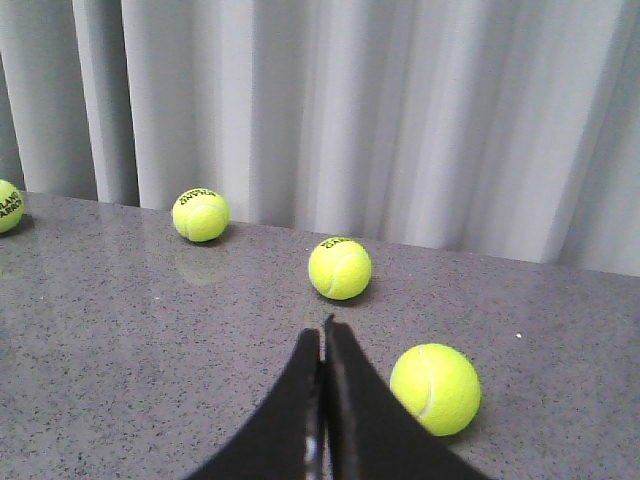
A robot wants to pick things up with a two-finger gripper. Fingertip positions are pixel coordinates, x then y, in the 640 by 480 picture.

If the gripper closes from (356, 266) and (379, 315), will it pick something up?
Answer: No

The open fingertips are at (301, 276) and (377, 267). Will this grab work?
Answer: Yes

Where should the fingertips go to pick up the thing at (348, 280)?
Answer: [[299, 266], [380, 275]]

